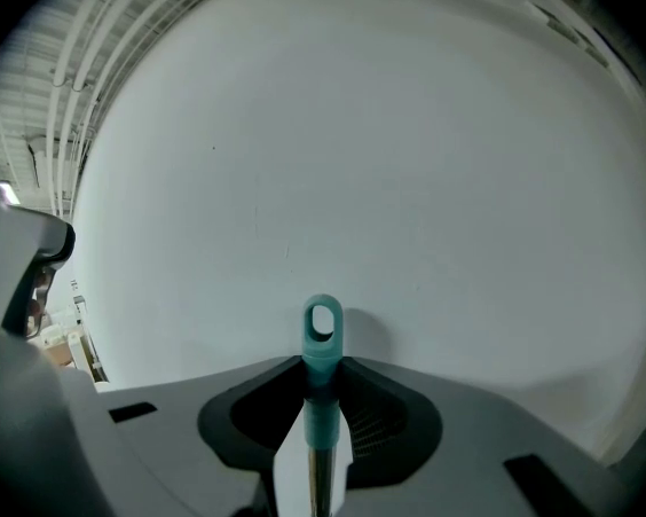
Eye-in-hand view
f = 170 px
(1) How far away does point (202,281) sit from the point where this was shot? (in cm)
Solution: 14.1
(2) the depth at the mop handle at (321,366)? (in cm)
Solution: 9.1
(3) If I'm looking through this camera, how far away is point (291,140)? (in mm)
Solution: 120
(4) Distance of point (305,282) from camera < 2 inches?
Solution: No.
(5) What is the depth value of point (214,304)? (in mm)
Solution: 136
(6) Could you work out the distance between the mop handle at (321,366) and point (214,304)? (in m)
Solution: 0.108
